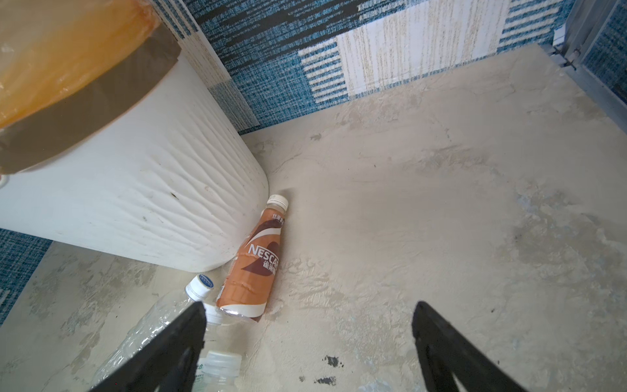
<question>I'm curious, is the brown-label bottle located at column 245, row 293 wider than 3 in? Yes or no?</question>
<answer>No.</answer>
<question>From the brown-label bottle located at column 245, row 293, in which camera directions and by how much does the white ribbed bin located at column 155, row 193 lie? Left/right, up/down, forward/back please. Answer in inches.</question>
<answer>left by 3.1, then up by 4.2, then back by 1.4</answer>
